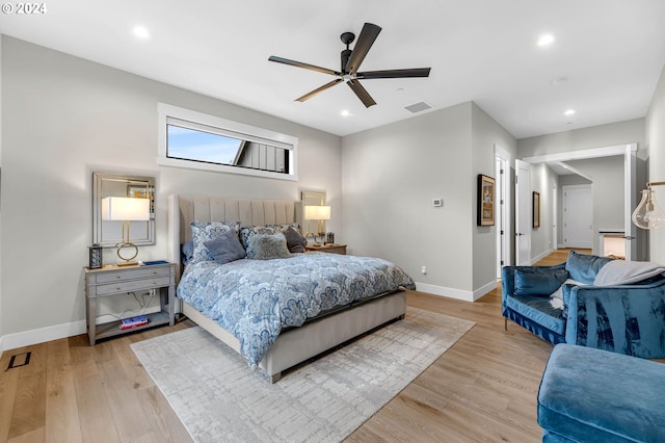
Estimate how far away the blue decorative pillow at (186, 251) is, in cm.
359.6
